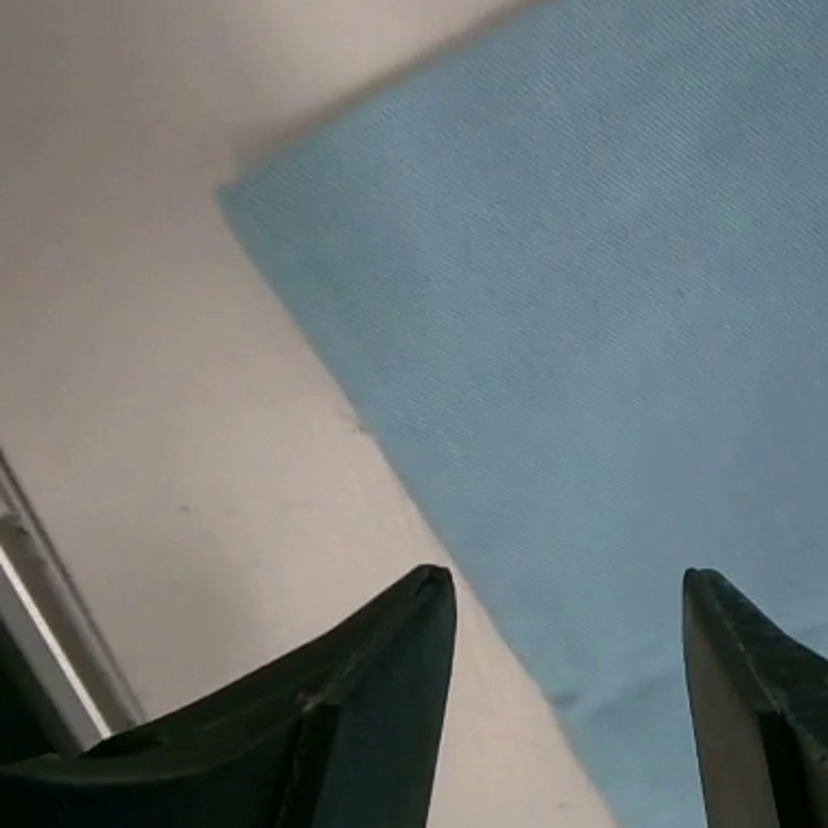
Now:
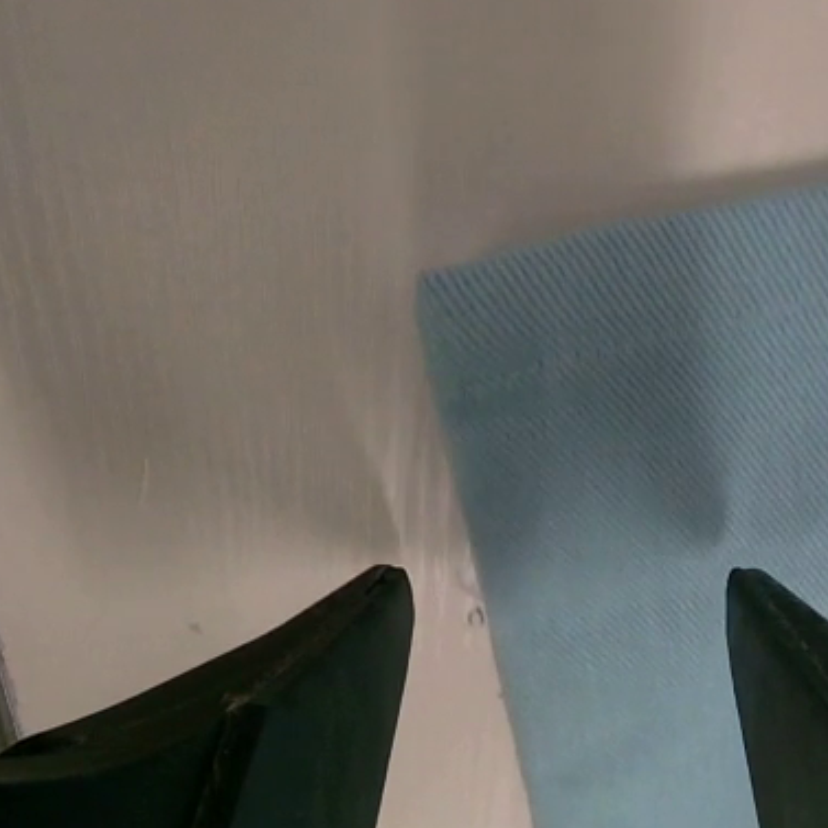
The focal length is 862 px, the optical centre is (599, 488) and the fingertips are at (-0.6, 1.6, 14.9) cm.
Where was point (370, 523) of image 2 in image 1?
[268, 388]
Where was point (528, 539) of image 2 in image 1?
[368, 361]
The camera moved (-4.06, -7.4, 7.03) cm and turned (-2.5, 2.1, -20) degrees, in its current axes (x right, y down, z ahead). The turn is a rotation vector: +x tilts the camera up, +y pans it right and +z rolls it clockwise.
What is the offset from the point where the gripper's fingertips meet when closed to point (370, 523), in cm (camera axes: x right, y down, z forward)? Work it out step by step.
Match in image 1: (268, 388)
Lens distortion: small
Without the rotation = (268, 388) rotated by (2.5, -2.1, 20) degrees = (291, 233)
Parallax in y = 233 − 523 = -290 px
Pixels from centre = 233 − 488 = -255 px
Depth = (focal length × move down − pixels from centre × move ahead) / parallax = (862 × (-7.4) − (-255) × 7.03) / (-290) = (-6378.8 − (-1792.65)) / (-290) = -4586.15 / (-290) = 15.8 cm
Right of the camera = (x − centre x) × depth / focal length = (370 − 599) × 15.8 / 862 = -4.2 cm
Down from the camera = (y − centre y) × depth / focal length = (523 − 488) × 15.8 / 862 = 0.6 cm
From the fingertips = (right, down, depth) − fingertips = (-4.2, 0.6, 15.8) − (-0.6, 1.6, 14.9) = (-3.6, -1.0, 0.9) cm
If I closed now, would that point be between the fingertips? maybe
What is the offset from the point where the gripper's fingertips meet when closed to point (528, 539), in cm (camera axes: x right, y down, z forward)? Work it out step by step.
Match in image 1: (368, 361)
Lens distortion: small
Without the rotation = (368, 361) rotated by (2.5, -2.1, 20) degrees = (397, 243)
Parallax in y = 243 − 539 = -296 px
Pixels from centre = 243 − 488 = -245 px
Depth = (focal length × move down − pixels from centre × move ahead) / parallax = (862 × (-7.4) − (-245) × 7.03) / (-296) = (-6378.8 − (-1722.35)) / (-296) = -4656.45 / (-296) = 15.7 cm
Right of the camera = (x − centre x) × depth / focal length = (528 − 599) × 15.7 / 862 = -1.3 cm
Down from the camera = (y − centre y) × depth / focal length = (539 − 488) × 15.7 / 862 = 0.9 cm
From the fingertips = (right, down, depth) − fingertips = (-1.3, 0.9, 15.7) − (-0.6, 1.6, 14.9) = (-0.7, -0.7, 0.8) cm
If I closed now, would that point be between the fingertips? maybe
